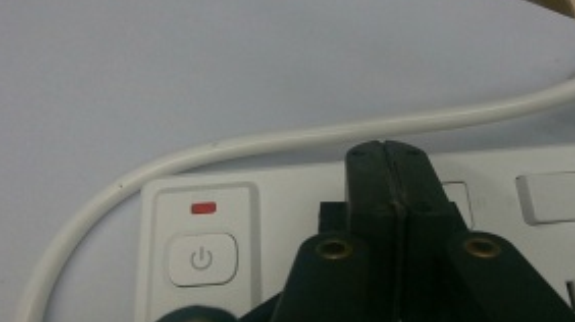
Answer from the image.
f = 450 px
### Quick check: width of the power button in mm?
I'd estimate 13 mm.

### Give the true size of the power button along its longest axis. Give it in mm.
I'd guess 18 mm.

